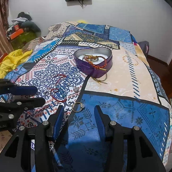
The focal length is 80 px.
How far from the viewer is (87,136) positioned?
0.317 feet

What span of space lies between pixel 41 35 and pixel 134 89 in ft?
6.364

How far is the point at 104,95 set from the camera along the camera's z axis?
0.139 metres

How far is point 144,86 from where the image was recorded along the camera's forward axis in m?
0.143

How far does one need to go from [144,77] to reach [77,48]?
23.5 cm

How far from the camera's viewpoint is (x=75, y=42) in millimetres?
291

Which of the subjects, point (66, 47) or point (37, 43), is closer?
point (66, 47)

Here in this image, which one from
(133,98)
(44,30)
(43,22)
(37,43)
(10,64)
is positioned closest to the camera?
(133,98)

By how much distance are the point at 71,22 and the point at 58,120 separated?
80.9 cm

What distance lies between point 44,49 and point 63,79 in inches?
8.05

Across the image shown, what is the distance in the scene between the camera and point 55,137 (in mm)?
61

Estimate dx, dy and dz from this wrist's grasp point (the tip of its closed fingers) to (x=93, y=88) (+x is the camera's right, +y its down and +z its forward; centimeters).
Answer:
(2.6, -3.5, 2.6)

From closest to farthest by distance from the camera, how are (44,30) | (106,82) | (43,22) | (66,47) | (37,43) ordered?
(106,82)
(66,47)
(37,43)
(43,22)
(44,30)

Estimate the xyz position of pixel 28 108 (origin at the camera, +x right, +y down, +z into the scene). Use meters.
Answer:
(-0.084, 0.034, 0.095)

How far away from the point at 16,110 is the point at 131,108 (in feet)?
0.542

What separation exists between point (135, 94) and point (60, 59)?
0.762 ft

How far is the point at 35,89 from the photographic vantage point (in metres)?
0.137

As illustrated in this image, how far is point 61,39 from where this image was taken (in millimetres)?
314

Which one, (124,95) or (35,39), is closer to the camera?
(124,95)

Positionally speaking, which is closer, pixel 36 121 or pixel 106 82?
pixel 36 121

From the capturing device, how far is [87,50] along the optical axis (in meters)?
0.220

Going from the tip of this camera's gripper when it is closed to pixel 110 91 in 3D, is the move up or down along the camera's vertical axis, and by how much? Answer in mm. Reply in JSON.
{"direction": "up", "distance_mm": 30}

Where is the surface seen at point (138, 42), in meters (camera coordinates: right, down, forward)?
(0.958, -0.767, 1.075)

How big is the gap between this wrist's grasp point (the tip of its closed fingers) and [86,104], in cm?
1.5

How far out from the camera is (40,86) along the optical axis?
0.538 ft

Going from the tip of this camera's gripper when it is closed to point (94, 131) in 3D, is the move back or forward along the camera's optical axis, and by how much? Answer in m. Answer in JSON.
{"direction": "back", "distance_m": 0.027}

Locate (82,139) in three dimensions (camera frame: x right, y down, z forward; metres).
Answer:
(-0.003, 0.072, 0.093)
